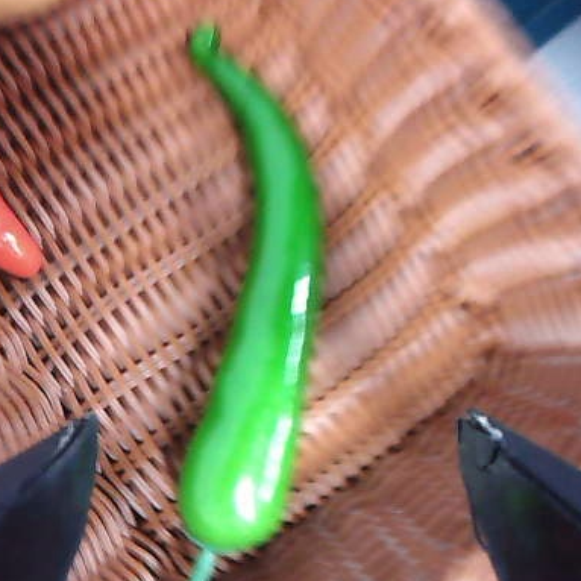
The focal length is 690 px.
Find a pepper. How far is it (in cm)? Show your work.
Location: (258, 326)
Endpoints: (246, 551), (259, 78)
Apparent size = √((259 − 246)² + (551 − 78)²) = 473 px
True size ≈ 15.0 cm
Depth = focal length × true size ÷ apparent size = 690 × 15.0 ÷ 473 = 21.9 cm
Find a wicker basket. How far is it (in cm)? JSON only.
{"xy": [498, 249], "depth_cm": 21.8}
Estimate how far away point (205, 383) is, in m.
0.227
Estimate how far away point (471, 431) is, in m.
0.123
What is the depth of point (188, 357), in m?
0.228
